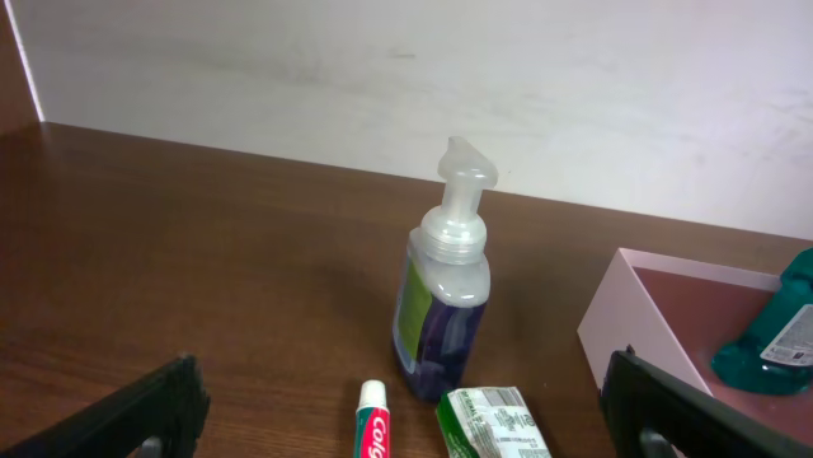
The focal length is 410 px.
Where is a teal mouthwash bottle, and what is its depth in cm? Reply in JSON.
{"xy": [764, 363], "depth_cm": 32.2}
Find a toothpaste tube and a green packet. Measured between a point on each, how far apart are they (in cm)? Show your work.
Toothpaste tube: pixel (371, 412), depth: about 25.0 cm
Green packet: pixel (489, 428), depth: about 23.8 cm
Gap across the image: about 7.0 cm
Depth gap = 25.0 - 23.8 = 1.2 cm
Distance = sqrt(gap across the image^2 + depth gap^2) = sqrt(7.0^2 + 1.2^2) = 7.1 cm
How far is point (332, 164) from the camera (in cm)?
62.7
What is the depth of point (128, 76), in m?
0.58
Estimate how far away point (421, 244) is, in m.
0.26
